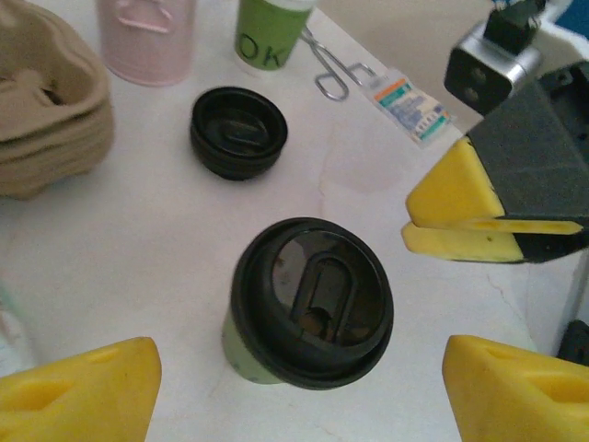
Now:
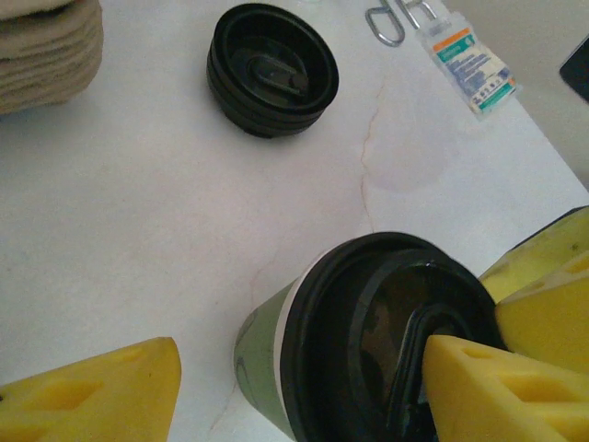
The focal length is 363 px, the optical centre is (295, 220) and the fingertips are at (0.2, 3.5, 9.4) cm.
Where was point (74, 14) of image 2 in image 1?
[97, 113]
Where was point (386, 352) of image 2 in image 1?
[289, 279]
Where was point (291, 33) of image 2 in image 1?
[248, 103]
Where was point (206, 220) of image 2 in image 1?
[196, 246]
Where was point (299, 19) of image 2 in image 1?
[253, 92]
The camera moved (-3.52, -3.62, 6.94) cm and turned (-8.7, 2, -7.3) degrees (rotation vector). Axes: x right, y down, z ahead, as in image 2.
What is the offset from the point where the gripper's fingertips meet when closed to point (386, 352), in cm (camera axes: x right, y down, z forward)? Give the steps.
In image 1: (289, 279)
Lens distortion: small
Without the rotation = (289, 279) rotated by (8.7, -2, 7.3) degrees = (273, 222)
Parallax in y = 222 - 352 = -130 px
Pixels from centre = 222 - 220 = 2 px
Depth = (focal length * move down - pixels from centre * move ahead) / parallax = (363 * (-3.62) - 2 * 6.94) / (-130) = (-1314.06 - 13.88) / (-130) = -1327.94 / (-130) = 10.2 cm
Right of the camera = (x - centre x) * depth / focal length = (386 - 295) * 10.2 / 363 = 2.6 cm
Down from the camera = (y - centre y) * depth / focal length = (352 - 220) * 10.2 / 363 = 3.7 cm
From the fingertips = (right, down, depth) - fingertips = (2.6, 3.7, 10.2) - (0.2, 3.5, 9.4) = (2.4, 0.2, 0.8) cm
Between the fingers? maybe
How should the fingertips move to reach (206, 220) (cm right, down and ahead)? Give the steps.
In image 1: (196, 246)
Lens distortion: small
Without the rotation = (196, 246) rotated by (8.7, -2, 7.3) degrees = (183, 177)
Parallax in y = 177 - 220 = -43 px
Pixels from centre = 177 - 220 = -43 px
Depth = (focal length * move down - pixels from centre * move ahead) / parallax = (363 * (-3.62) - (-43) * 6.94) / (-43) = (-1314.06 - (-298.42)) / (-43) = -1015.64 / (-43) = 23.6 cm
Right of the camera = (x - centre x) * depth / focal length = (206 - 295) * 23.6 / 363 = -5.8 cm
Down from the camera = (y - centre y) * depth / focal length = (220 - 220) * 23.6 / 363 = 0.0 cm
From the fingertips = (right, down, depth) - fingertips = (-5.8, 0.0, 23.6) - (0.2, 3.5, 9.4) = (-6.0, -3.5, 14.2) cm
Between the fingers? no
